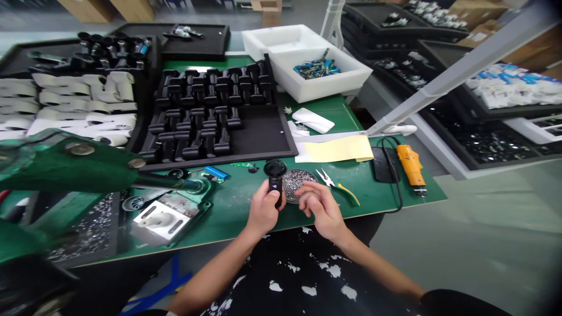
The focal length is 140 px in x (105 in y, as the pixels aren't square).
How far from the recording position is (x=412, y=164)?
1.357 ft

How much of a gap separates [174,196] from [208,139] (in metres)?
0.215

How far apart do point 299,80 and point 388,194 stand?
1.821ft

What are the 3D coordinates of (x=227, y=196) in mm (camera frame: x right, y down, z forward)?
(-155, 134, 369)

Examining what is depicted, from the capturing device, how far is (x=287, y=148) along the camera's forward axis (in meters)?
0.420

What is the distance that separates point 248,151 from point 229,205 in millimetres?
200

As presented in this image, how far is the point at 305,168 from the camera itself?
0.415 metres

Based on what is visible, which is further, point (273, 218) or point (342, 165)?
point (342, 165)

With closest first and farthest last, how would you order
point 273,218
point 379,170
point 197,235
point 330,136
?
1. point 273,218
2. point 197,235
3. point 379,170
4. point 330,136

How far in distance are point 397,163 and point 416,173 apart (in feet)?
0.196

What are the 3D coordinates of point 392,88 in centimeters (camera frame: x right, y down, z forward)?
(45.8, -40.0, 57.8)

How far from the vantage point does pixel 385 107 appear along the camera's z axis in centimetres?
63.1

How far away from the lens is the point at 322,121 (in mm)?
481

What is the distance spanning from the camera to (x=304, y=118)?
49.1 centimetres

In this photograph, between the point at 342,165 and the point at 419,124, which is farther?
the point at 419,124

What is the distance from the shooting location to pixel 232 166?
0.399 meters

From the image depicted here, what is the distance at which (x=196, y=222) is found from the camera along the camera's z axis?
0.337 m

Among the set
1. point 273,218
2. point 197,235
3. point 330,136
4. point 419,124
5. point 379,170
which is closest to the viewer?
point 273,218

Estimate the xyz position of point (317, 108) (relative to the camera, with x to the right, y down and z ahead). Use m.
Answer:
(0.142, -0.294, 0.594)

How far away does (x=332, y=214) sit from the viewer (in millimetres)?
249

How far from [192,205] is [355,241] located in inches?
14.47

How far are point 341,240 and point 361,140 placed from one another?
34.4cm

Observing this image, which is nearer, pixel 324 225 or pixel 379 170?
pixel 324 225
